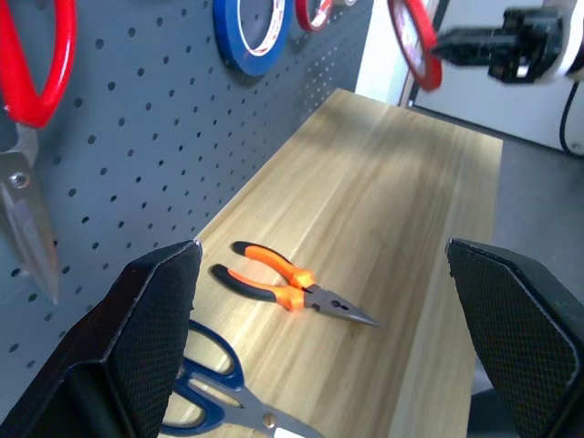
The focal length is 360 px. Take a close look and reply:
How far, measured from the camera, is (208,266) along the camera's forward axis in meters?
0.343

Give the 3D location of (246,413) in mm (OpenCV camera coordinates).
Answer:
(-32, 139, 255)

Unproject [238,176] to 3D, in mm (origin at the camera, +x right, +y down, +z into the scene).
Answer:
(-60, -51, 411)

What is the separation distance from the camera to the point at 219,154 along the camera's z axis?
0.361 meters

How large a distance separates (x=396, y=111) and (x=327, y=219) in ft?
0.955

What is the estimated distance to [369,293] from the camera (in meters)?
0.336

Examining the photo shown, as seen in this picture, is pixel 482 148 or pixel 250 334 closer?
pixel 250 334

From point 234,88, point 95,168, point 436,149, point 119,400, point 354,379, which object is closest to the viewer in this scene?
point 119,400

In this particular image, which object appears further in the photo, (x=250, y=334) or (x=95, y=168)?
(x=250, y=334)

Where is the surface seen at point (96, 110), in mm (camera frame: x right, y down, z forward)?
(-118, -67, 215)

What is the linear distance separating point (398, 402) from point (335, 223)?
0.188 m

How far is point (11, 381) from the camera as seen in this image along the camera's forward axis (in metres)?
0.234

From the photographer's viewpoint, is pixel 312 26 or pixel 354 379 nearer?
pixel 354 379

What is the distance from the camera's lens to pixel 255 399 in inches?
10.34

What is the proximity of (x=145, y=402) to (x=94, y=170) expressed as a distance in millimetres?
203

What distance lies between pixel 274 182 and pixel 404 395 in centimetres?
26.4

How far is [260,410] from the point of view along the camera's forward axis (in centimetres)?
25.8

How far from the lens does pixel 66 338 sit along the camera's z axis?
62mm

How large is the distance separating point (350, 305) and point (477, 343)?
23.8 cm

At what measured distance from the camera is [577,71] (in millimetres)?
319

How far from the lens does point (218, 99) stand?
32.4cm

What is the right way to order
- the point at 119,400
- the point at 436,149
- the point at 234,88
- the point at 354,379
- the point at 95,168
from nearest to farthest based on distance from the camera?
the point at 119,400
the point at 95,168
the point at 354,379
the point at 234,88
the point at 436,149

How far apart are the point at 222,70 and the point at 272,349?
24.2 cm
